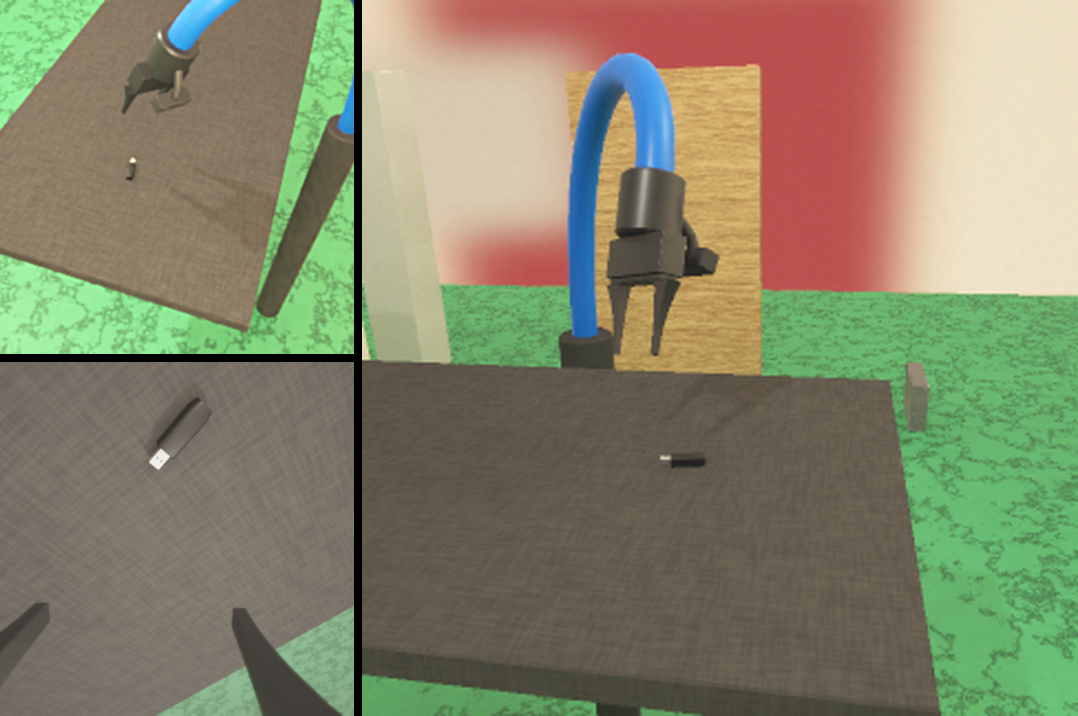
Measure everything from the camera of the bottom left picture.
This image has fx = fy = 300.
Operator: Is it the case that the point at (58, 649) is closer to the camera than the plug near (181, 431)?
Robot: No
Operator: How far is the point at (63, 436) located from the plug near (181, 431)? Answer in cm.
Robot: About 7.4 cm
Operator: Roughly how far is the point at (345, 473) from the point at (92, 677) in the actual scene? Answer in cm.
Robot: About 32.8 cm
